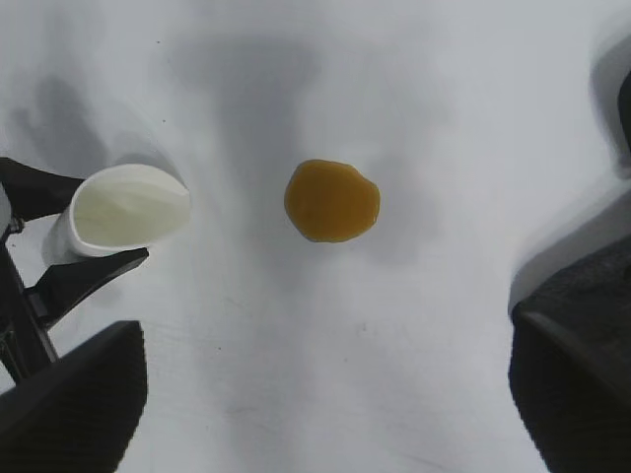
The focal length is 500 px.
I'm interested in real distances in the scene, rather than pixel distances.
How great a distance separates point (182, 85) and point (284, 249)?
133 millimetres

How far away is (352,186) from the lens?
29.7 centimetres

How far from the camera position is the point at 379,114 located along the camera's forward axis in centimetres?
29.9

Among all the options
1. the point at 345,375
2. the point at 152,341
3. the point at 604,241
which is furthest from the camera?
the point at 152,341

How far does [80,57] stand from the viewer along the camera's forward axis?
1.216ft

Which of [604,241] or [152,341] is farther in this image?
[152,341]

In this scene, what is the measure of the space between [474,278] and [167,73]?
241mm

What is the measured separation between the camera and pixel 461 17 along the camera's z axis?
0.934 ft

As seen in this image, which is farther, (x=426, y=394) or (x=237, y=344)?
(x=237, y=344)

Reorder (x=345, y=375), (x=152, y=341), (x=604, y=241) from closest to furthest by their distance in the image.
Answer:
(x=604, y=241)
(x=345, y=375)
(x=152, y=341)

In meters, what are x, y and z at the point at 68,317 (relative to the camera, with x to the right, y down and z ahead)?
(-0.183, 0.068, 0.373)

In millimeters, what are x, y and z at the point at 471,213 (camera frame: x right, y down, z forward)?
(85, -7, 281)

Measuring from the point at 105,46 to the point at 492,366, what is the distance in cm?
33.1

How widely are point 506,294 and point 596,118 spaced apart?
101mm

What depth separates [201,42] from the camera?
33.9 cm

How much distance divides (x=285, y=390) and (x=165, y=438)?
0.317 ft

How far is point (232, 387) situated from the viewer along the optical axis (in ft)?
1.075

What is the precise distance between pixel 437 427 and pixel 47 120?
1.124 feet

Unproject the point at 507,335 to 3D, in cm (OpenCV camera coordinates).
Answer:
(10.1, 5.9, 27.3)

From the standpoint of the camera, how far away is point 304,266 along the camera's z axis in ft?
1.028

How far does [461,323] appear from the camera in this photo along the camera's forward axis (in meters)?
0.281

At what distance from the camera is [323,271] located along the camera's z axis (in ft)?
1.013

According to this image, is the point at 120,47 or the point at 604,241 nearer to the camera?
the point at 604,241
